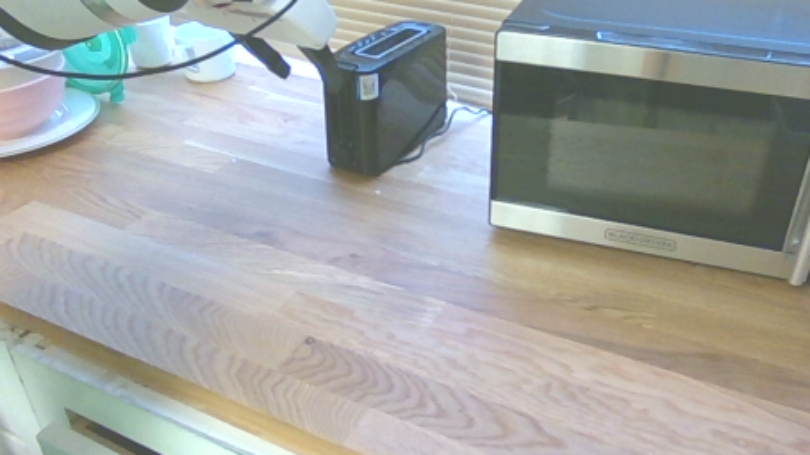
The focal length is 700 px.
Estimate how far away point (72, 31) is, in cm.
57.4
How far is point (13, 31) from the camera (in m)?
0.572
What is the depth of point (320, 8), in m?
0.677
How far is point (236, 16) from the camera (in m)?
0.727
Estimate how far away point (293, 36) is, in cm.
70.6
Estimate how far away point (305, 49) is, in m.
0.737
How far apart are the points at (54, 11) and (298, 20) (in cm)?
20.1
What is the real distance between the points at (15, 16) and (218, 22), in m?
0.223
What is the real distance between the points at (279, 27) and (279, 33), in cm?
1.2
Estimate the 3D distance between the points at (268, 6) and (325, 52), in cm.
11.1
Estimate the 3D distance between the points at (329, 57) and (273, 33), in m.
0.068
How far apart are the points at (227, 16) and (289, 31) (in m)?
0.087
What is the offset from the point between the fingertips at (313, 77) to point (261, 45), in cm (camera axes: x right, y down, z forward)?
-5.4, -3.3, -2.5
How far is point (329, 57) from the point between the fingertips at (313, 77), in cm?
7.2
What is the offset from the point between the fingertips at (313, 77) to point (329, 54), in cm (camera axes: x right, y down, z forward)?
3.1, -1.5, -6.6
